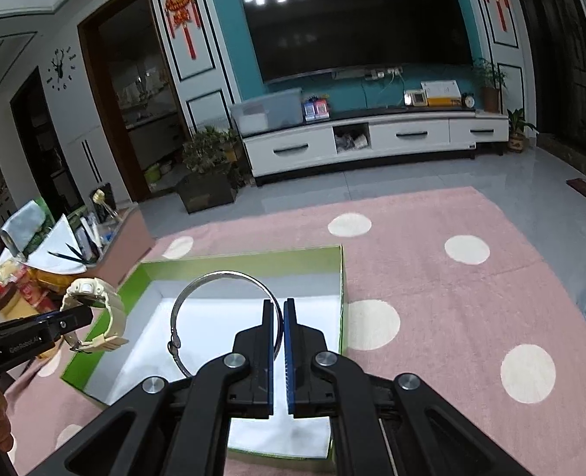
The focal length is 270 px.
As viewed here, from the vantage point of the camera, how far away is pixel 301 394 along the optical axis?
6.8 centimetres

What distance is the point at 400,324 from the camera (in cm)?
25.7

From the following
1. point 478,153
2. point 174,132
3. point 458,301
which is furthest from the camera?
point 174,132

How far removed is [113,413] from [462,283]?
1.124ft

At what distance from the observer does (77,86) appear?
165.6 cm

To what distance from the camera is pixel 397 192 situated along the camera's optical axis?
4.747 ft

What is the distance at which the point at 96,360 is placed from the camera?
224 mm

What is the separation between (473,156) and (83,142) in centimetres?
358.0

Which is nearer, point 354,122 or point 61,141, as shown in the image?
point 354,122

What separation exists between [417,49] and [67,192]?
4480mm

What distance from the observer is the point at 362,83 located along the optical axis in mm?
1706

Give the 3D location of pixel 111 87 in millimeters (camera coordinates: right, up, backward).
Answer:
(-1815, 1540, -1922)

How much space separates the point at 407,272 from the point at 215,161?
1842mm

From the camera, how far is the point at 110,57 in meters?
2.453

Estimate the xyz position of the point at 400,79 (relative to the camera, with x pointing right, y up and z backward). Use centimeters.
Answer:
(82.1, 118.7, -163.0)

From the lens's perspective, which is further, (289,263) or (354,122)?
(354,122)

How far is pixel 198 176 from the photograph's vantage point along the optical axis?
1.773 metres
